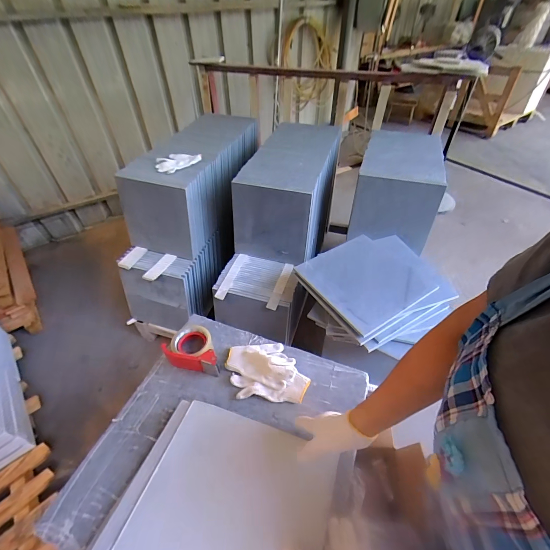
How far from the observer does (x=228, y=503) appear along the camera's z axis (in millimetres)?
468

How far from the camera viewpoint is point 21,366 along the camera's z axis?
1.364m

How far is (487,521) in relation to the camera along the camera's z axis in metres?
0.186

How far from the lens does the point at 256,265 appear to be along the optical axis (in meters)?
1.218

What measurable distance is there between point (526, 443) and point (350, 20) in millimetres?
2527

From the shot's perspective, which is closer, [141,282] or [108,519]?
[108,519]

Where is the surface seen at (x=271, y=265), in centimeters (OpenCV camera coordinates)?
(-1.4, -3.8, 122.2)

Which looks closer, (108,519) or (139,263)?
(108,519)

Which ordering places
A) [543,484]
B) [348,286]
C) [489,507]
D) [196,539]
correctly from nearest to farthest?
[543,484] < [489,507] < [196,539] < [348,286]

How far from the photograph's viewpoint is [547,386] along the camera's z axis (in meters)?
0.195

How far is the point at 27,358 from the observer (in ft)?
4.614

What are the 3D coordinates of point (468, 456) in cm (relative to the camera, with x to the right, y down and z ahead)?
(13.7, 12.9, 20.7)

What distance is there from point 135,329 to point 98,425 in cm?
45.8

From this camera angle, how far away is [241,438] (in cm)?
54.7

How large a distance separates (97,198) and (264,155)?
158.6 cm

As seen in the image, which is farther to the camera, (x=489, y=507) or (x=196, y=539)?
(x=196, y=539)

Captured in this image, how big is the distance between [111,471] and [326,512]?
0.413m

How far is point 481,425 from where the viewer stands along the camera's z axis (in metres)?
0.212

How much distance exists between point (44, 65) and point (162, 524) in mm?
2399

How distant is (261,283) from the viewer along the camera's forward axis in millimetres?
1155

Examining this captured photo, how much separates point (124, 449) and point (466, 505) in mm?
622

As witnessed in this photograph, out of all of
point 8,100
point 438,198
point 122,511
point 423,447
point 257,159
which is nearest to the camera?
point 122,511

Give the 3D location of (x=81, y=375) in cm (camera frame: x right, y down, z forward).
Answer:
(-91.4, 47.5, 137.7)
